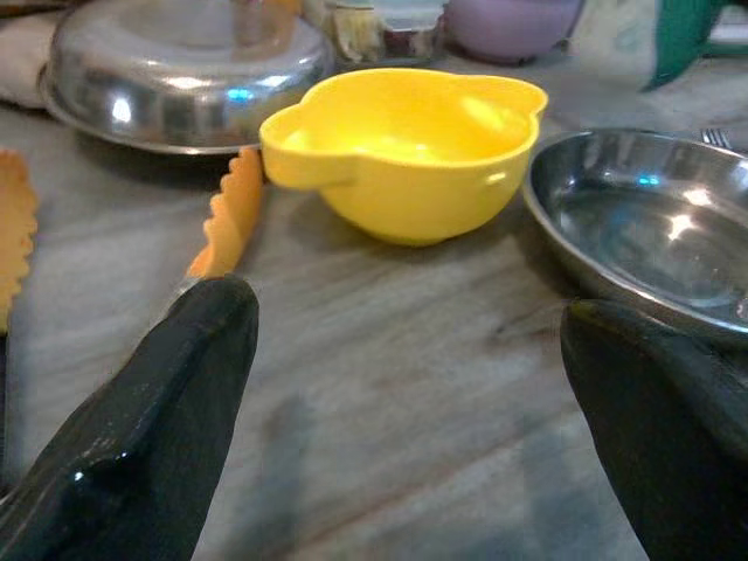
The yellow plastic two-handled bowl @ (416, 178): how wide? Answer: Width-wise, the yellow plastic two-handled bowl @ (416, 178) comes in at 10.8 cm.
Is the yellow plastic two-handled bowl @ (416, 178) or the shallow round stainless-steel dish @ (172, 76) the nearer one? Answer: Of the two, the yellow plastic two-handled bowl @ (416, 178) and the shallow round stainless-steel dish @ (172, 76), the one nearest the camera is the yellow plastic two-handled bowl.
